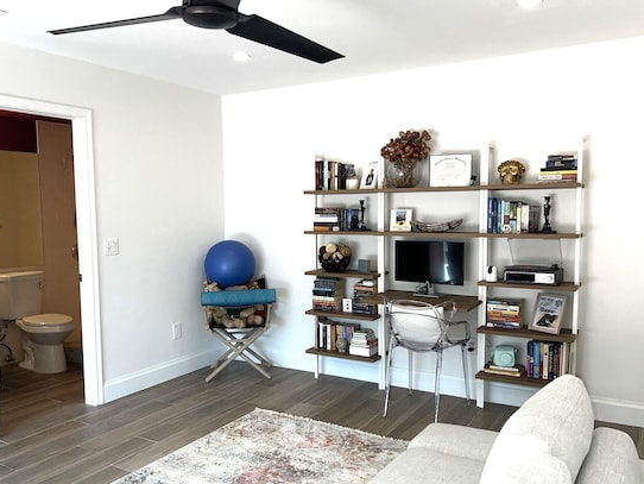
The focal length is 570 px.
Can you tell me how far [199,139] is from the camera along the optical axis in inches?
202

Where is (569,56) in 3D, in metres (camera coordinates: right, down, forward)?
(1.67, -1.25, 3.88)

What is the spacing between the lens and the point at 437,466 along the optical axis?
2.10 meters

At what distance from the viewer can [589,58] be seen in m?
3.82

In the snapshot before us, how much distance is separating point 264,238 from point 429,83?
2005mm

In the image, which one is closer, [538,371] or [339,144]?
[538,371]

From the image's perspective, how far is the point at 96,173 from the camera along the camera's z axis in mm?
4170

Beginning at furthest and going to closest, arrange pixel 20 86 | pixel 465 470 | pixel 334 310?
1. pixel 334 310
2. pixel 20 86
3. pixel 465 470

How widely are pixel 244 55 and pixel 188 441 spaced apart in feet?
8.52

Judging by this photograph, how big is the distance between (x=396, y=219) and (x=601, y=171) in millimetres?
1466

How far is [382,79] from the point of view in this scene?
4.59 m

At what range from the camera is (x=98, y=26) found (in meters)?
2.43

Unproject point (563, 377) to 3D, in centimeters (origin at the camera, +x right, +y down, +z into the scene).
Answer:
(90, 50, 210)

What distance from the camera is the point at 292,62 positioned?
4143mm

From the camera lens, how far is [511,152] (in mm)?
4118

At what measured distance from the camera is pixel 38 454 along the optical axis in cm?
335

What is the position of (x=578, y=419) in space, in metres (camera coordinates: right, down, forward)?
(0.79, 0.54, 1.74)

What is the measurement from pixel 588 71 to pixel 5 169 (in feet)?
17.1

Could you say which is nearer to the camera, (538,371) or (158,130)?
(538,371)

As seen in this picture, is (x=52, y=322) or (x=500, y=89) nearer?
(x=500, y=89)

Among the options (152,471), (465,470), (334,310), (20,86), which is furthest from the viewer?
(334,310)

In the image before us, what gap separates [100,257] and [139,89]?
1.38 metres

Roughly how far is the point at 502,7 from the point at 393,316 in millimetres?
2011
